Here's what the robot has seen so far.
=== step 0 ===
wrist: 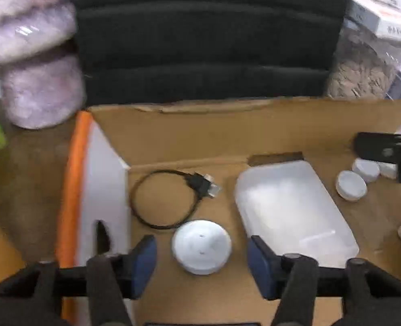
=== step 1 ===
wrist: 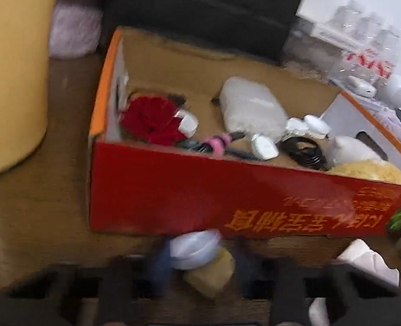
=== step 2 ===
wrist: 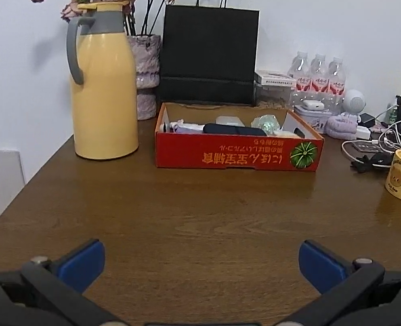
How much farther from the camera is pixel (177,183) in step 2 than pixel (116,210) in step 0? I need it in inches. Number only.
11.9
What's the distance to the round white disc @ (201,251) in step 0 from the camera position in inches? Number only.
7.9
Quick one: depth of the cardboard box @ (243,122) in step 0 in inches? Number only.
9.5
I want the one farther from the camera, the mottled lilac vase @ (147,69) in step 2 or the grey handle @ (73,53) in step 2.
mottled lilac vase
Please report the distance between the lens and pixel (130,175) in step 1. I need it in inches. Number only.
5.8
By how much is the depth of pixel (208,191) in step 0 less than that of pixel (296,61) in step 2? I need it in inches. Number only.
24.1
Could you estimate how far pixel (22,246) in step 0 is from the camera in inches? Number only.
8.0
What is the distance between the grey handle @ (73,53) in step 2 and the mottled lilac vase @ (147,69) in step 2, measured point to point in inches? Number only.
12.4
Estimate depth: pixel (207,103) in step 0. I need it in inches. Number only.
9.0
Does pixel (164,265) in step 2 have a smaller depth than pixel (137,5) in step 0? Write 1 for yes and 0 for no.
0
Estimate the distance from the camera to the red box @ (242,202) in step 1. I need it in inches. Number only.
6.9
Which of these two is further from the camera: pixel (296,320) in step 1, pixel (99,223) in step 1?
pixel (99,223) in step 1
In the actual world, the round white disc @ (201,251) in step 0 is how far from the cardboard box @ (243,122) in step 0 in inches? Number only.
4.2
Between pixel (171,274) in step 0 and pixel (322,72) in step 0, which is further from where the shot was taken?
pixel (322,72) in step 0
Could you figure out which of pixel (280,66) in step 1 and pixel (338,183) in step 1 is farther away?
pixel (280,66) in step 1
